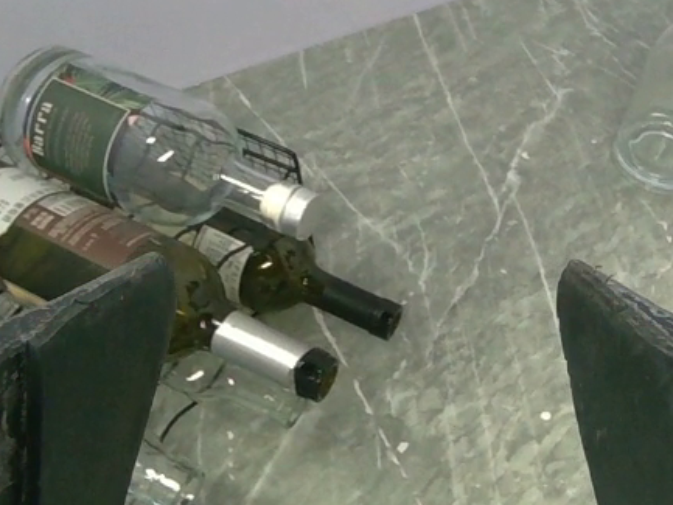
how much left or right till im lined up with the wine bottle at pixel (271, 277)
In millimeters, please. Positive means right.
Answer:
-88
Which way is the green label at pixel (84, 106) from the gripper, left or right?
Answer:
left
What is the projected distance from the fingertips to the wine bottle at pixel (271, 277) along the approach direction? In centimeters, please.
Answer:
19.0
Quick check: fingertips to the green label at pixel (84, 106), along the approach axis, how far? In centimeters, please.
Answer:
23.7
